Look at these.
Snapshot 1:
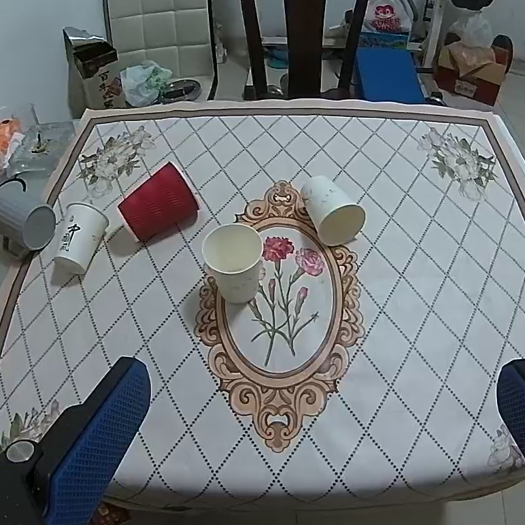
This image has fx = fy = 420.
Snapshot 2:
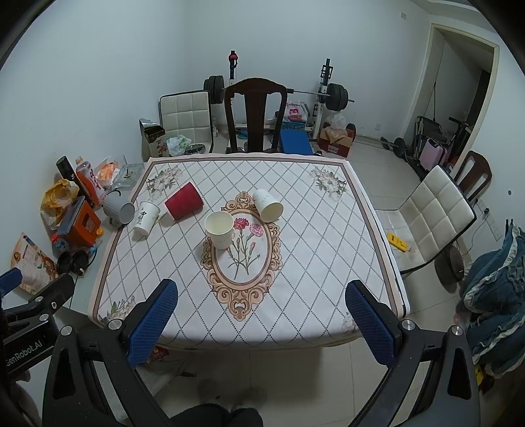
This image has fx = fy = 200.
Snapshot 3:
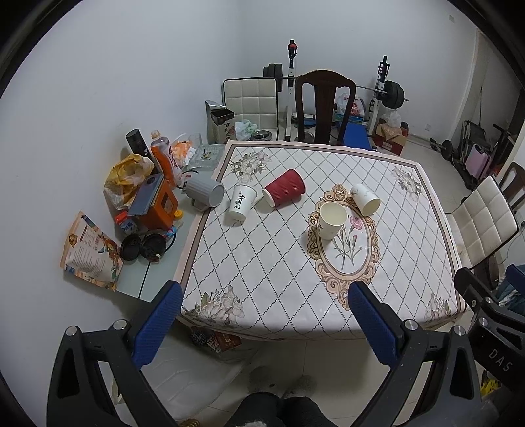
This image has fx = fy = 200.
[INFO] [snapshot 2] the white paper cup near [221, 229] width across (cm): 7
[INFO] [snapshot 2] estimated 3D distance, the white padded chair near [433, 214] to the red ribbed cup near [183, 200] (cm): 122
